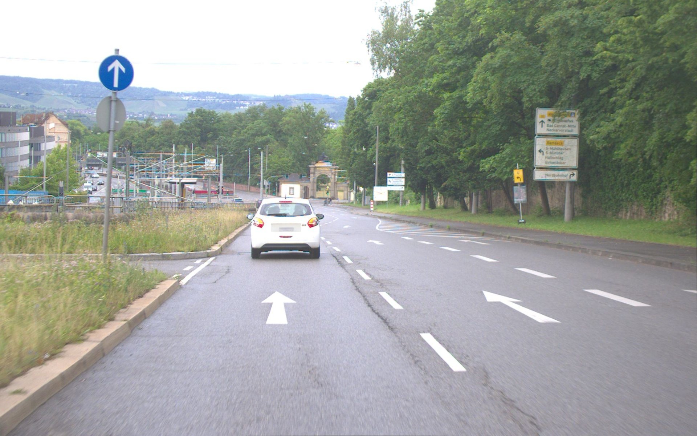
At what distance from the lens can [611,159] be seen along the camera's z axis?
2318 inches

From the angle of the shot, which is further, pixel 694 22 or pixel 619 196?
pixel 619 196

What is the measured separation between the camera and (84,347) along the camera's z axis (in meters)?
11.2

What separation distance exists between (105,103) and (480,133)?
188ft

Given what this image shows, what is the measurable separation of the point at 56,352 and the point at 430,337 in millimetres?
4429

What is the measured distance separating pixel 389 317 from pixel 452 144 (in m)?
61.7

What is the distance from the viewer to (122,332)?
40.6 feet

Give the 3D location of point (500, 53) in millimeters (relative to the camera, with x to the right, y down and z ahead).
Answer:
(7913, -8190, 63935)

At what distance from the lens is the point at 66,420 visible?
8470 mm

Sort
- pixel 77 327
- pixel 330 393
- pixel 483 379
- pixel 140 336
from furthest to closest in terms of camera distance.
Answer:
pixel 140 336 → pixel 77 327 → pixel 483 379 → pixel 330 393

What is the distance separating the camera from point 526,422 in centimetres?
846

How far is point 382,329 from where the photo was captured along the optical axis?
46.0ft

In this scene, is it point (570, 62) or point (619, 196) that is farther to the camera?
point (619, 196)

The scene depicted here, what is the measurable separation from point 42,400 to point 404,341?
517 cm

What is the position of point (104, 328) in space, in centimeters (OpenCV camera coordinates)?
(-240, 113, 1235)

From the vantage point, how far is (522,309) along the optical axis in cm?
1645

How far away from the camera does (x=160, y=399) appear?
9.43 meters

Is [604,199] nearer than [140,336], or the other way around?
[140,336]

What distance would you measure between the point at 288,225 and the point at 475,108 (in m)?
41.7

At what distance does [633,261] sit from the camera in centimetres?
2803

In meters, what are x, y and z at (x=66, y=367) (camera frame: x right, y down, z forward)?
(-2.25, 1.23, 9.98)

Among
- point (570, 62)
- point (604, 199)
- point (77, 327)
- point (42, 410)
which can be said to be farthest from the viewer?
point (604, 199)

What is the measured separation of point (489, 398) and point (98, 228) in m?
20.8
